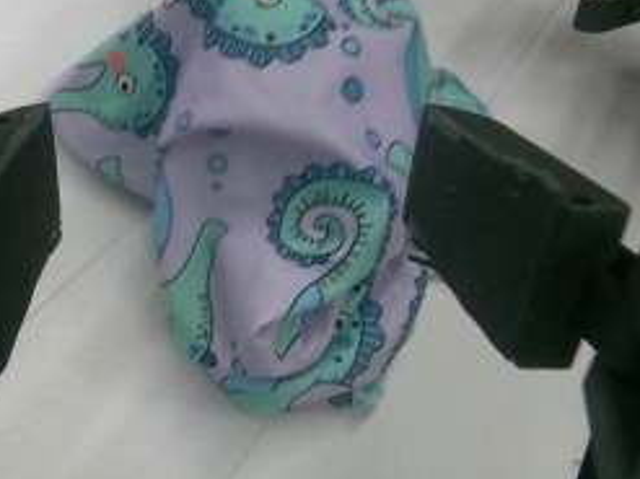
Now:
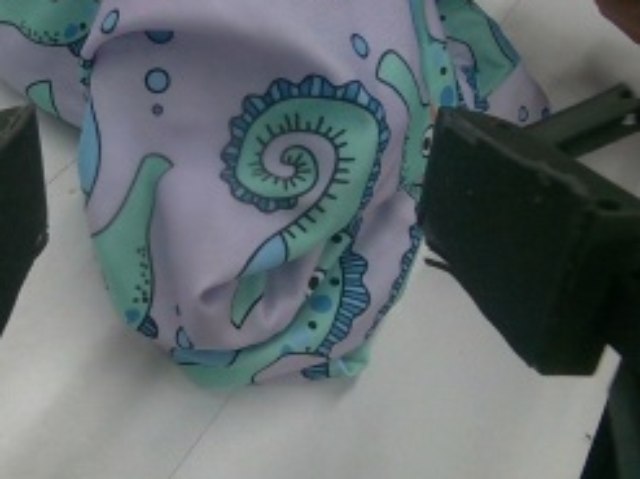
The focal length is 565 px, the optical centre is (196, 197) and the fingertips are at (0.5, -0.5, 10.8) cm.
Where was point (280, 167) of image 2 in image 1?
[314, 231]
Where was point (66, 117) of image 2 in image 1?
[130, 187]
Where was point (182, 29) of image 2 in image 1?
[238, 128]
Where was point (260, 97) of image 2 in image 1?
[297, 177]
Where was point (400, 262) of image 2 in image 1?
[408, 308]
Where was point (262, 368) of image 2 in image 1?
[298, 396]
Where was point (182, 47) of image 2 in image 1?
[237, 140]
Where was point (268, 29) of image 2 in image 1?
[304, 129]
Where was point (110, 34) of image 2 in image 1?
[184, 131]
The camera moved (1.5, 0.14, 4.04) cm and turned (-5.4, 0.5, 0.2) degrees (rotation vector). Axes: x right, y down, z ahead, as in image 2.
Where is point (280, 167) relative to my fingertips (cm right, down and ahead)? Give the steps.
Match in image 1: (314, 231)
Lens distortion: small
Corrected for the turn = (314, 231) rotated by (5.4, -0.5, -0.2) degrees = (309, 177)
Disparity in x = 309 − 280 = 29 px
Pixels from centre = 309 − 196 = 113 px
Depth = (focal length × move right − pixels from centre × move ahead) ÷ disparity = (565 × 1.5 − 113 × 4.04) ÷ 29 = (847.5 − 456.52) ÷ 29 = 390.98 ÷ 29 = 13.5 cm
Right of the camera = (x − centre x) × depth ÷ focal length = (280 − 196) × 13.5 ÷ 565 = 2.0 cm
Down from the camera = (y − centre y) × depth ÷ focal length = (167 − 197) × 13.5 ÷ 565 = -0.7 cm
From the fingertips = (right, down, depth) − fingertips = (2.0, -0.7, 13.5) − (0.5, -0.5, 10.8) = (1.5, -0.2, 2.7) cm
Would closing now pinch that exact spot? no
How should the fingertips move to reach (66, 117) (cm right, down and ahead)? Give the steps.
Match in image 1: (130, 187)
Lens distortion: small
Corrected for the turn = (130, 187) rotated by (5.4, -0.5, -0.2) degrees = (124, 134)
Disparity in x = 124 − 66 = 58 px
Pixels from centre = 124 − 196 = -72 px
Depth = (focal length × move right − pixels from centre × move ahead) ÷ disparity = (565 × 1.5 − (-72) × 4.04) ÷ 58 = (847.5 − (-290.88)) ÷ 58 = 1138.38 ÷ 58 = 19.6 cm
Right of the camera = (x − centre x) × depth ÷ focal length = (66 − 196) × 19.6 ÷ 565 = -4.5 cm
Down from the camera = (y − centre y) × depth ÷ focal length = (117 − 197) × 19.6 ÷ 565 = -2.8 cm
From the fingertips = (right, down, depth) − fingertips = (-4.5, -2.8, 19.6) − (0.5, -0.5, 10.8) = (-5.0, -2.3, 8.8) cm
Would closing now pinch that exact spot? no
